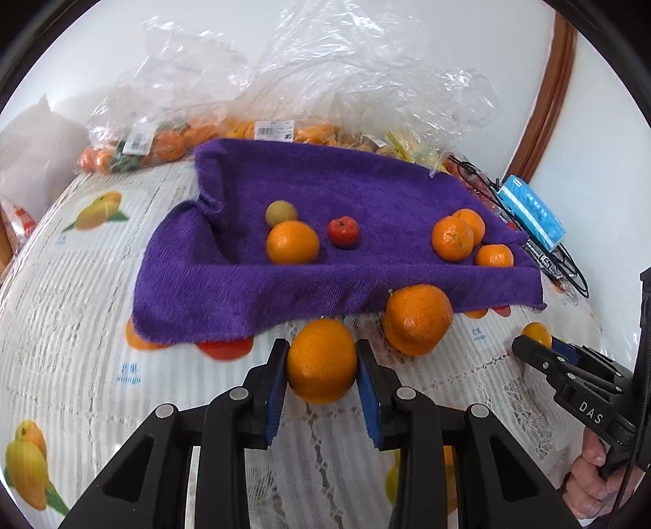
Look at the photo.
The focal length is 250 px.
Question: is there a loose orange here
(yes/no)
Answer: Yes

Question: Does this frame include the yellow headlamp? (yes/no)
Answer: No

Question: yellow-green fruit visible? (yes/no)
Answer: Yes

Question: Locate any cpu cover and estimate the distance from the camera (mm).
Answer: This photo doesn't show any cpu cover.

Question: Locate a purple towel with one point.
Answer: (x=309, y=281)

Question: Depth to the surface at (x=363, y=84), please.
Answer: 239 mm

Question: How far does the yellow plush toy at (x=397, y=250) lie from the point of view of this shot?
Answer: This image doesn't seem to have a yellow plush toy in it.

